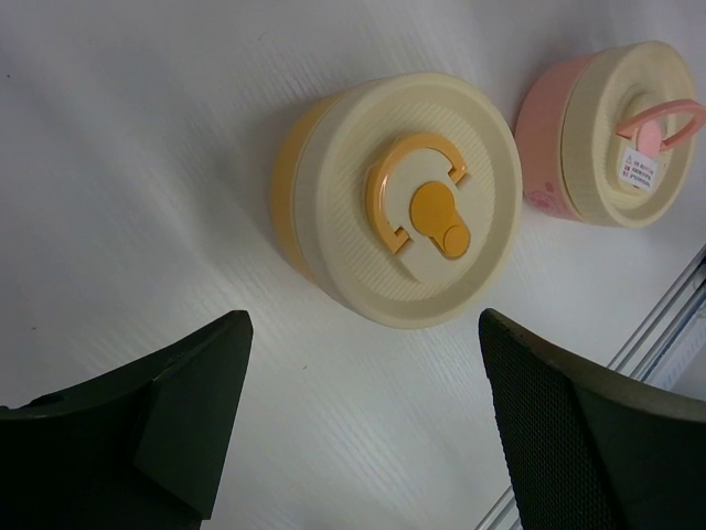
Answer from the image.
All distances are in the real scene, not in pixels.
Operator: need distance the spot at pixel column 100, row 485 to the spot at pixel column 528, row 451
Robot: 9.1 cm.
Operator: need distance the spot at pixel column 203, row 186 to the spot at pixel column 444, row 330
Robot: 18.9 cm.
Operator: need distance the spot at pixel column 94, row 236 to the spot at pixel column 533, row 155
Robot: 26.1 cm.
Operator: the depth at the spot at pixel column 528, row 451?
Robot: 10.4 cm.
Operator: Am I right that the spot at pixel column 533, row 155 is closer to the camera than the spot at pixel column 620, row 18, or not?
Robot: Yes.
